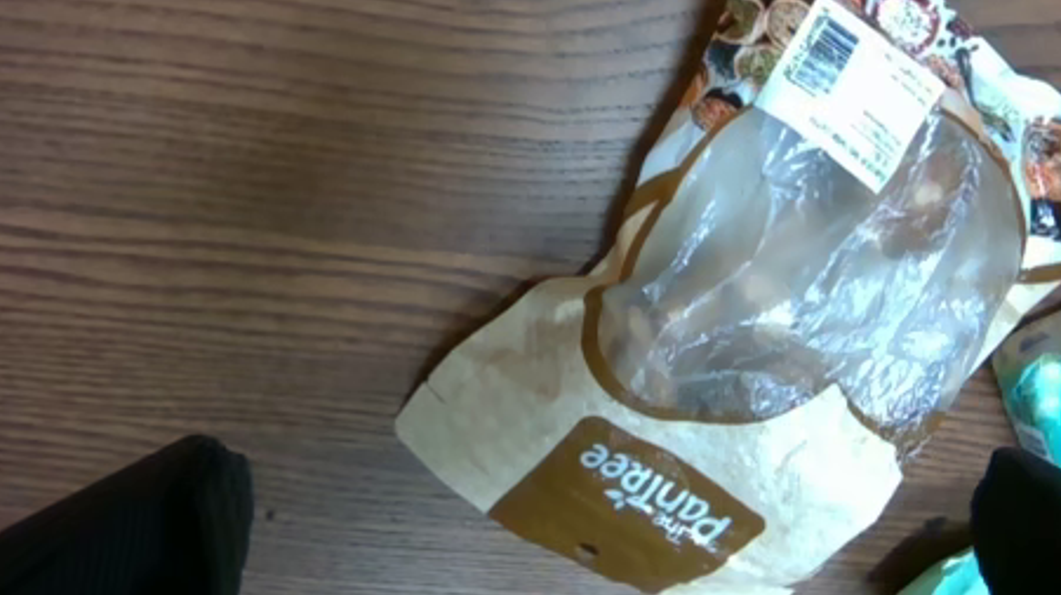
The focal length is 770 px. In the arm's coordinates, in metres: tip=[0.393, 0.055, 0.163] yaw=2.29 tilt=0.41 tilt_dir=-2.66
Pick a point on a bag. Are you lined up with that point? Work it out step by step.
Bag: pixel (678, 417)
Spot straight below the gripper: (553, 284)
Gap right in the image ~ 0.035 m
Gap up in the image ~ -0.033 m
Image right, in the arm's axes = (cos(yaw), sin(yaw)) = (cos(2.29), sin(2.29)) = (-0.659, 0.752)
Image up, in the arm's axes = (-sin(yaw), cos(yaw)) = (-0.752, -0.659)
Move = gap right * image right + gap up * image up = 0.035 * (-0.659, 0.752) + (-0.033) * (-0.752, -0.659) = (0.002, 0.048) m
New position = tip + move = (0.393, 0.055) + (0.002, 0.048) = (0.395, 0.103) m
Distance to move = sqrt(0.002**2 + 0.048**2) = 0.048 m
Lined up (within 0.02 m)? 0.048 >= 0.02, so no
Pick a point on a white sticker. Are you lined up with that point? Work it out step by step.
White sticker: pixel (850, 92)
Spot straight below the gripper: (553, 284)
Gap right in the image ~ 0.082 m
Gap up in the image ~ 0.061 m
Image right, in the arm's axes = (cos(yaw), sin(yaw)) = (cos(2.29), sin(2.29)) = (-0.659, 0.752)
Image up, in the arm's axes = (-sin(yaw), cos(yaw)) = (-0.752, -0.659)
Move = gap right * image right + gap up * image up = 0.082 * (-0.659, 0.752) + 0.061 * (-0.752, -0.659) = (-0.100, 0.021) m
New position = tip + move = (0.393, 0.055) + (-0.100, 0.021) = (0.293, 0.076) m
Distance to move = sqrt((-0.100)**2 + 0.021**2) = 0.102 m
Lined up (within 0.02 m)? 0.102 >= 0.02, so no
